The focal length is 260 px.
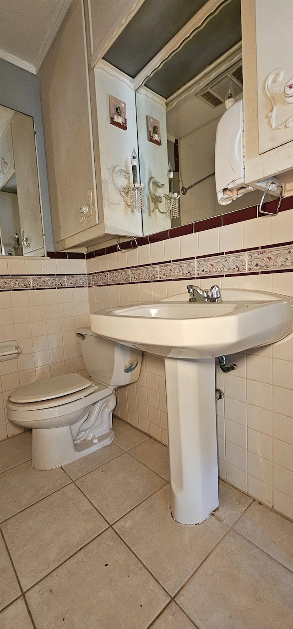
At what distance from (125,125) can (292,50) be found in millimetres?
859

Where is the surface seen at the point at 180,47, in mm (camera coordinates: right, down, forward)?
(145, -1147, 1129)

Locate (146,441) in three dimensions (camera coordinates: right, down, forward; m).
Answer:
(0.00, 0.72, 1.48)

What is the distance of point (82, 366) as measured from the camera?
191 centimetres

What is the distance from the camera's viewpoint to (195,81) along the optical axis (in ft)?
3.91

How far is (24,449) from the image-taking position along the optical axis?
148cm

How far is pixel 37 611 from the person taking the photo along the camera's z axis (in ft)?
2.37

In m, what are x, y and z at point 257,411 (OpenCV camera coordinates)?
(0.42, 0.37, 0.99)

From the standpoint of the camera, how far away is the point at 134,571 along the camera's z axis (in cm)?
81

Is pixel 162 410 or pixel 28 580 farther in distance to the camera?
pixel 162 410

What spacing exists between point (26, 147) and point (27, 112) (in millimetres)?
206

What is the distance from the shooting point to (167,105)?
1298 millimetres

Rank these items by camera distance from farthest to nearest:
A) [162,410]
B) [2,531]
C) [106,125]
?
[162,410] → [106,125] → [2,531]

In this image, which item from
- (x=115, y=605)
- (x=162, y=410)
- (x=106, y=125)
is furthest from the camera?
(x=162, y=410)

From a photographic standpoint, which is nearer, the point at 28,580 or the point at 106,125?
the point at 28,580

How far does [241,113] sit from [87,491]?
1.50 m

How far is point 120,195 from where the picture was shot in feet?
4.21

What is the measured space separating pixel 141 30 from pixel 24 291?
4.48ft

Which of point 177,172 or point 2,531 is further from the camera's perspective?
point 177,172

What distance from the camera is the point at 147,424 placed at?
1542 millimetres

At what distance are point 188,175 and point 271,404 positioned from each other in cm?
106

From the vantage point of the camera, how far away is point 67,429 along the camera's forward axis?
1319mm

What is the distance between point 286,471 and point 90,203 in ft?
4.59
